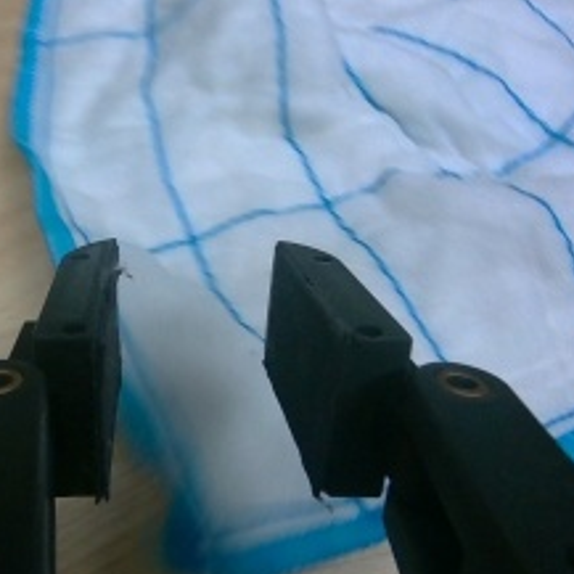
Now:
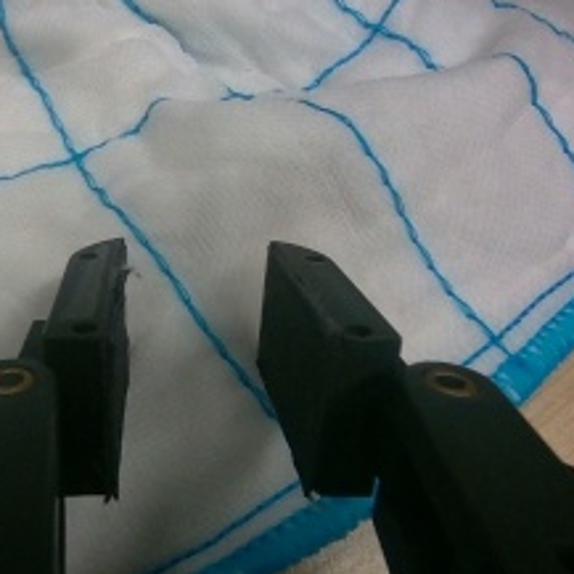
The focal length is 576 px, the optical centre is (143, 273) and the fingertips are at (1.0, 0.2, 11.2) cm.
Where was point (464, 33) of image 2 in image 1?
out of view
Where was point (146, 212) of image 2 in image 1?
[387, 250]
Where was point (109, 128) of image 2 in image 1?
[352, 186]
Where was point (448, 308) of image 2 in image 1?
out of view
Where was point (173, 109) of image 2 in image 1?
[407, 178]
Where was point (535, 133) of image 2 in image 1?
out of view
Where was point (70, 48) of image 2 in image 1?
[325, 125]
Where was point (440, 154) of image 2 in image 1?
out of view
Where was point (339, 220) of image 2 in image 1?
[533, 273]
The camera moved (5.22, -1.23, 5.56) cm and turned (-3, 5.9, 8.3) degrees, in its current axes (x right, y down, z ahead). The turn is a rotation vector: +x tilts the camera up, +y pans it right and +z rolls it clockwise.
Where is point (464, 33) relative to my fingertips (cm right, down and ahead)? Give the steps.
Match in image 1: out of view, so can't triangulate
Depth ≈ 16.0 cm
Right of the camera = (x - centre x) · depth / focal length = (464 - 143) · 16.0 / 576 = 8.9 cm
Down from the camera = (y - centre y) · depth / focal length = (33 - 273) · 16.0 / 576 = -6.7 cm
Offset = (right, down, depth) - fingertips = (8.9, -6.7, 16.0) - (1.0, 0.2, 11.2) = (7.9, -6.9, 4.8) cm
Between the fingers? no
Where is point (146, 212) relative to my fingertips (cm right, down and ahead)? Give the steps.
Match in image 1: (387, 250)
Lens distortion: small
With the camera's turn undone = (387, 250) rotated by (3, -5.9, -8.3) degrees = (313, 191)
Disparity in x = 313 - 146 = 167 px
Pixels from centre = 313 - 143 = 170 px
Depth = (focal length · move right - pixels from centre · move ahead) / disparity = (576 · 5.22 - 170 · 5.56) / 167 = (3006.72 - 945.2) / 167 = 2061.52 / 167 = 12.3 cm
Right of the camera = (x - centre x) · depth / focal length = (146 - 143) · 12.3 / 576 = 0.1 cm
Down from the camera = (y - centre y) · depth / focal length = (212 - 273) · 12.3 / 576 = -1.3 cm
Offset = (right, down, depth) - fingertips = (0.1, -1.3, 12.3) - (1.0, 0.2, 11.2) = (-0.9, -1.5, 1.1) cm
Between the fingers? no
